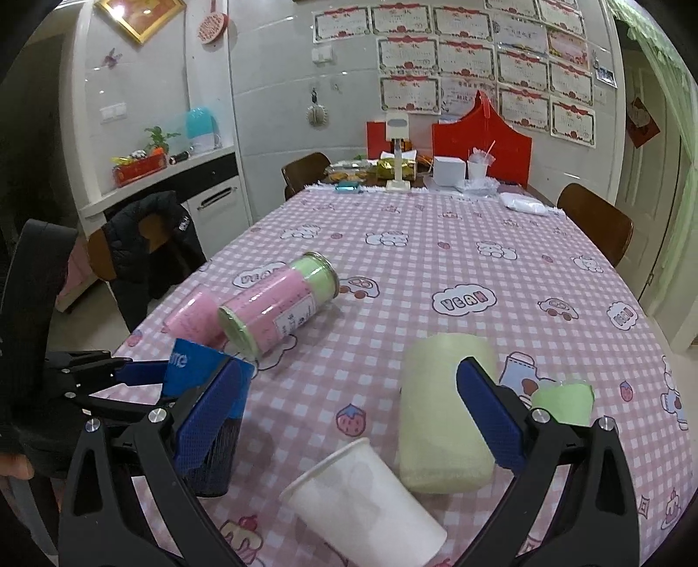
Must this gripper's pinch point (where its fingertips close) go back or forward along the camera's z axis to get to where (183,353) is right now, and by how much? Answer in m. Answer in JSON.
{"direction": "forward", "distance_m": 0.021}

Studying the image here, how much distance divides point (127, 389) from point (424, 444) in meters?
0.327

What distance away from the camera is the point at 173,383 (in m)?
0.142

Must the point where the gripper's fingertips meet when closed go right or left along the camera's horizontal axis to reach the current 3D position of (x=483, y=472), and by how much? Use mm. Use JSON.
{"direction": "right", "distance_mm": 79}

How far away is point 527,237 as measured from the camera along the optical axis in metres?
0.477

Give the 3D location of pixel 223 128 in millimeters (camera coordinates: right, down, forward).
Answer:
(-727, -913, 1259)

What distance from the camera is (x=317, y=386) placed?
24.6 centimetres

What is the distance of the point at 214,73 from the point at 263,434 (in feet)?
5.710

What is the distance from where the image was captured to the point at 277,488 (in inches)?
6.35

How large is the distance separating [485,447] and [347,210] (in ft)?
1.908

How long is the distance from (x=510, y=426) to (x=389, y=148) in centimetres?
113.1

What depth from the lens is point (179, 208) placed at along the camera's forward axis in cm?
87.3

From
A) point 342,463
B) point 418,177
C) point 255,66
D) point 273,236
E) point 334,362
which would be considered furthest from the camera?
point 255,66

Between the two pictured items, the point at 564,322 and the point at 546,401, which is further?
the point at 564,322

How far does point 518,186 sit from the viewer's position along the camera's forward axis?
816 millimetres

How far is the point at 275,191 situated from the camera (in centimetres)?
145.5

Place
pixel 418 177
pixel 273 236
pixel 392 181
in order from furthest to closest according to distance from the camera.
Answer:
pixel 418 177 → pixel 392 181 → pixel 273 236

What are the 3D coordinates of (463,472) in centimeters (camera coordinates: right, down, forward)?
(6.5, 10.5, 11.4)

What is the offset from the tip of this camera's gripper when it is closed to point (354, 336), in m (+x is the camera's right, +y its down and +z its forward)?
(0.007, 0.021, 0.170)

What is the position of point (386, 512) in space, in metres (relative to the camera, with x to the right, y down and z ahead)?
(0.021, 0.122, 0.105)

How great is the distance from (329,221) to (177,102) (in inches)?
57.86

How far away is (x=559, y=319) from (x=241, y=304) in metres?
0.394

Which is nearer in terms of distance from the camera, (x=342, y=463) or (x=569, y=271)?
(x=342, y=463)

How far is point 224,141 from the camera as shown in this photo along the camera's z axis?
1306 mm

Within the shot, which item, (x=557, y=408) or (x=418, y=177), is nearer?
(x=557, y=408)

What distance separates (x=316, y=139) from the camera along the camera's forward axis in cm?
122.0

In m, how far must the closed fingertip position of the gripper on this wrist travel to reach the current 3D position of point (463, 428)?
0.084
